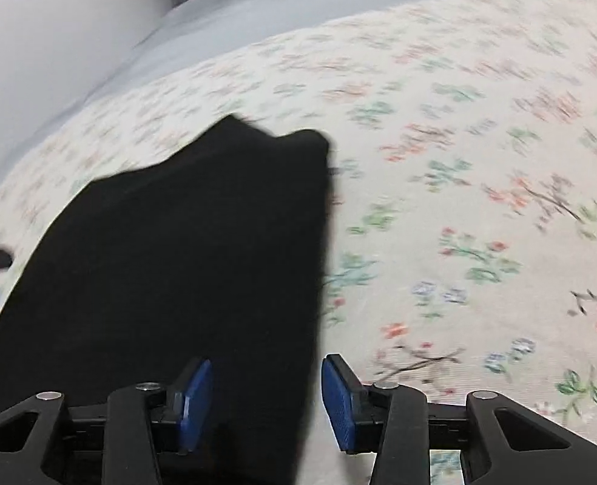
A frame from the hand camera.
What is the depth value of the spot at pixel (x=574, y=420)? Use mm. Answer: ~142 mm
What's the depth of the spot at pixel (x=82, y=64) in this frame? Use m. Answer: ~1.761 m
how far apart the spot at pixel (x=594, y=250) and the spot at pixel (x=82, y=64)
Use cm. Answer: ~208.3 cm
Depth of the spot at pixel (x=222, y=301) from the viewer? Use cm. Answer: ~25.8 cm
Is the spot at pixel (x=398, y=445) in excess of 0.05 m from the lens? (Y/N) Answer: Y
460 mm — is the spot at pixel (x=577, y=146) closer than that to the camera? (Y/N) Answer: Y
